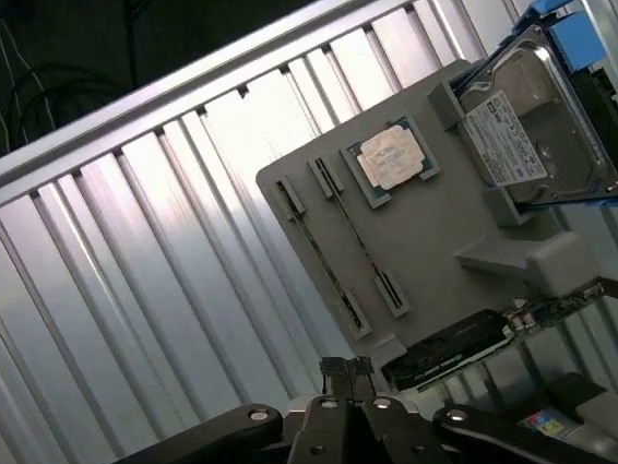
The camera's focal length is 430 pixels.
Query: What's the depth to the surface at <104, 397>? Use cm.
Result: 37.3 centimeters
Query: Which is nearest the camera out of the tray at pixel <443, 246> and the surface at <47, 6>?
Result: the tray at pixel <443, 246>
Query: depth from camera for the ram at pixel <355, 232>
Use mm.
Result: 349 millimeters
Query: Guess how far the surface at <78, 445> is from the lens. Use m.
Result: 0.373 meters
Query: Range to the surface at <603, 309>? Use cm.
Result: 37.1 centimeters
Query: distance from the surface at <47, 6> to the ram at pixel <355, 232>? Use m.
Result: 1.332 meters
